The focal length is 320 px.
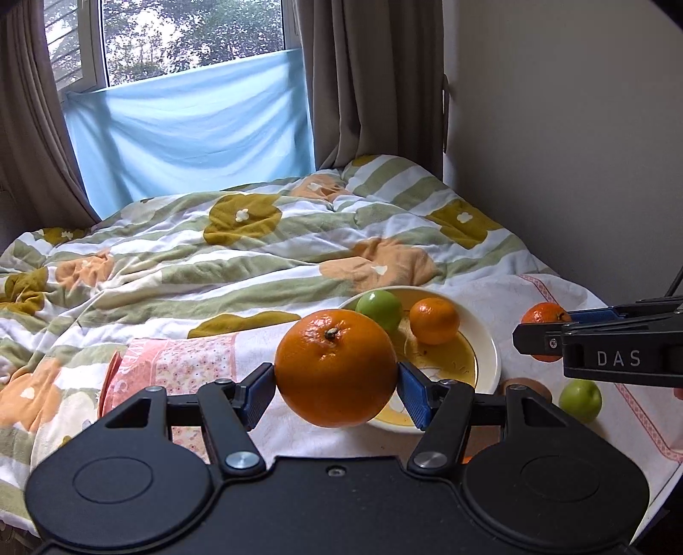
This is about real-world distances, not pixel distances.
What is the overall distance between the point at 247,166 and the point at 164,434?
1.493 m

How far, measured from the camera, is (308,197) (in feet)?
3.469

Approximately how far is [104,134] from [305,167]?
1.016 m

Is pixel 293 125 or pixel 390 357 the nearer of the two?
pixel 390 357

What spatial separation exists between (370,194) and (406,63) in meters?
0.638

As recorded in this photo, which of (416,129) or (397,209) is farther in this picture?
(416,129)

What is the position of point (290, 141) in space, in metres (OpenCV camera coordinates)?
(-0.215, -0.723, 1.360)

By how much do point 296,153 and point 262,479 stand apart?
60.15 inches

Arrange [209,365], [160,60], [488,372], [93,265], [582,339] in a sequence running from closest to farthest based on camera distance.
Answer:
1. [582,339]
2. [488,372]
3. [209,365]
4. [93,265]
5. [160,60]

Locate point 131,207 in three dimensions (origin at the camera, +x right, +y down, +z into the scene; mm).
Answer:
(-844, -367, 1080)

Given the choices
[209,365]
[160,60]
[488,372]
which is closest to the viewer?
[488,372]

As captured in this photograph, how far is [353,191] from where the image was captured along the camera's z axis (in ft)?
3.788

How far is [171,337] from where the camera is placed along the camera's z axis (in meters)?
0.640

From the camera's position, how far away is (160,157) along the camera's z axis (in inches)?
47.53

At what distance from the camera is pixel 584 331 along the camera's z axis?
0.323 feet

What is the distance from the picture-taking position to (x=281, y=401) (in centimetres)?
31.6

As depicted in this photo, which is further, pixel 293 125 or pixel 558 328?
pixel 293 125

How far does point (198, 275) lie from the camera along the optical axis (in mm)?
767

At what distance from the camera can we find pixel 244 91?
3.792 ft

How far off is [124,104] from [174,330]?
1.151 meters

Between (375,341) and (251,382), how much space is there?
0.054 meters

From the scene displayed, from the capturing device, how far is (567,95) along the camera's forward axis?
1.996 ft

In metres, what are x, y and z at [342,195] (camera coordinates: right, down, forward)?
(0.022, -0.364, 1.111)
